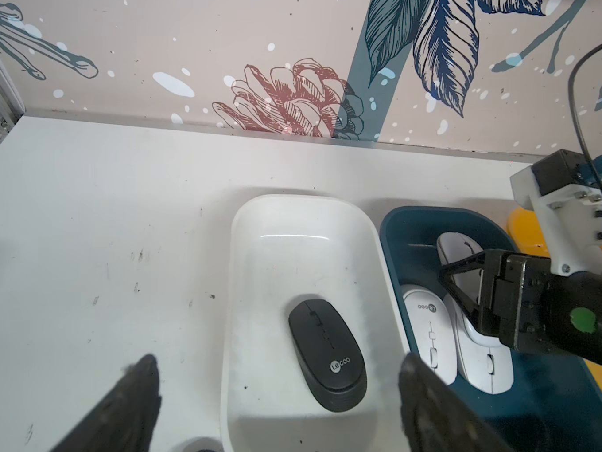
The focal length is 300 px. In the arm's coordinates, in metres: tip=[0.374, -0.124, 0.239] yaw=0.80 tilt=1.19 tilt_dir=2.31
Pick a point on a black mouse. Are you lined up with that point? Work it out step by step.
Black mouse: at (328, 350)
Where the gripper would land if it went straight down: (240, 435)
Error right in the picture ≈ 0.078 m
Error up in the picture ≈ 0.060 m
Picture right, in the arm's axes = (cos(yaw), sin(yaw)) = (cos(0.80), sin(0.80)) = (0.697, 0.717)
Picture up, in the arm's axes = (-sin(yaw), cos(yaw)) = (-0.717, 0.697)
Move = error right · picture right + error up · picture up = 0.078 · (0.697, 0.717) + 0.060 · (-0.717, 0.697) = (0.011, 0.098) m
New position = tip + move = (0.374, -0.124) + (0.011, 0.098) = (0.385, -0.026) m
Distance to move = √(0.011² + 0.098²) = 0.099 m
Lined up (within 0.02 m)? 0.099 ≥ 0.02, so no
